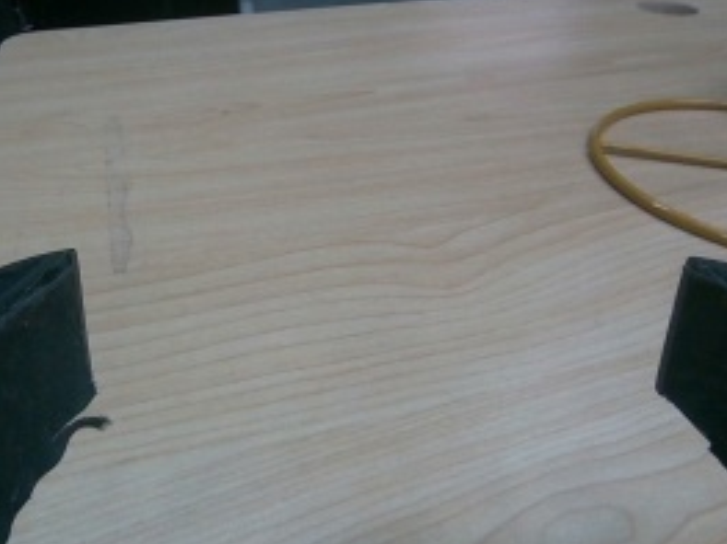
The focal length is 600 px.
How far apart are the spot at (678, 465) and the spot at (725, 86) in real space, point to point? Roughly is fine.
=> About 32 centimeters
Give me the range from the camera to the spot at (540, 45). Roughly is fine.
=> About 45 centimeters
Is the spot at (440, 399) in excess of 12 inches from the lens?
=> No
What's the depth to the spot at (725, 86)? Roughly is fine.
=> About 39 centimeters
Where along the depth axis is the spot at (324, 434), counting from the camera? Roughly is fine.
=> About 17 centimeters
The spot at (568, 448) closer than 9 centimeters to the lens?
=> No
